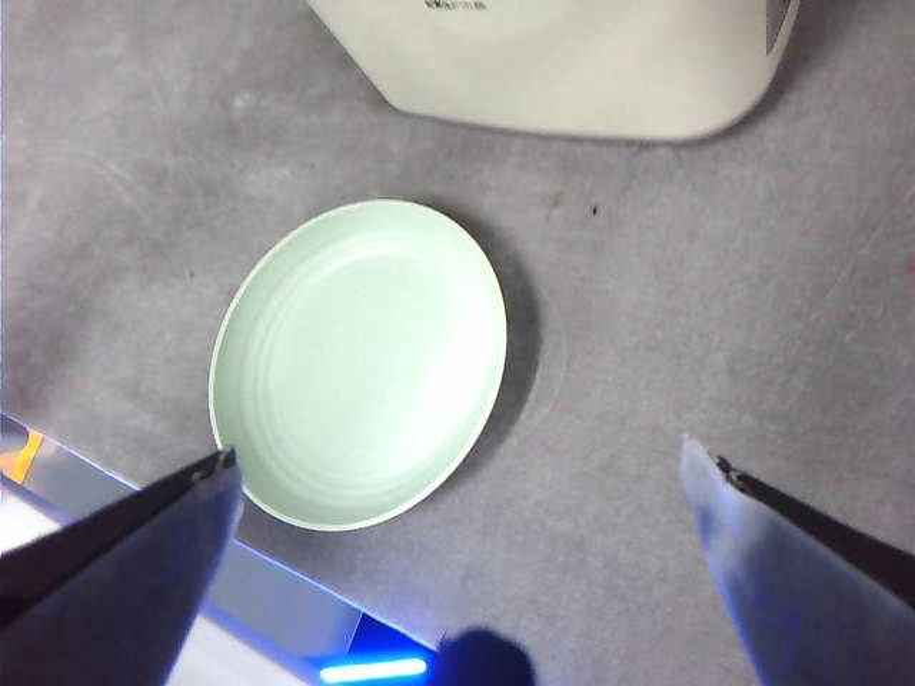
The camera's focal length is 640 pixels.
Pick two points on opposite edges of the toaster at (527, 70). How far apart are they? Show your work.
True size ≈ 23.0 cm
Opposite edges: (362, 70), (775, 70)
Size in the image = 775 − 362 = 413 px
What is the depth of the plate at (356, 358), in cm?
36.5
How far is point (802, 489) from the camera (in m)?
0.29
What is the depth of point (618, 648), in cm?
30.1
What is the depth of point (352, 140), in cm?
45.7
